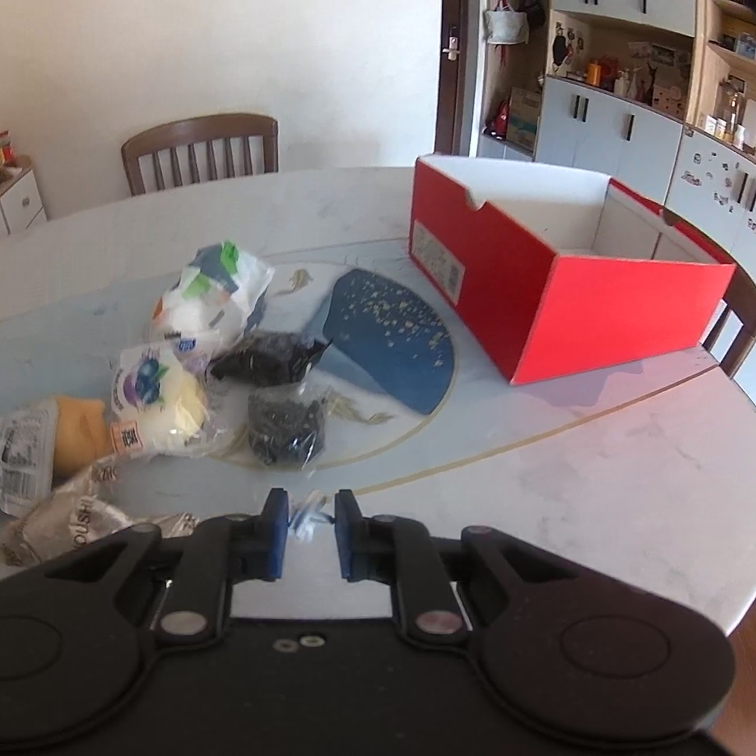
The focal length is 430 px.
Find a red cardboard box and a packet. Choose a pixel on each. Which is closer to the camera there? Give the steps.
Red cardboard box: at (566, 271), depth: about 22.4 cm
Packet: at (266, 358), depth: about 27.7 cm
Compare the depths: 22.4 < 27.7
Closer: red cardboard box
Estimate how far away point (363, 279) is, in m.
0.40
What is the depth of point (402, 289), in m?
0.39
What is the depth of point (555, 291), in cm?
23.6
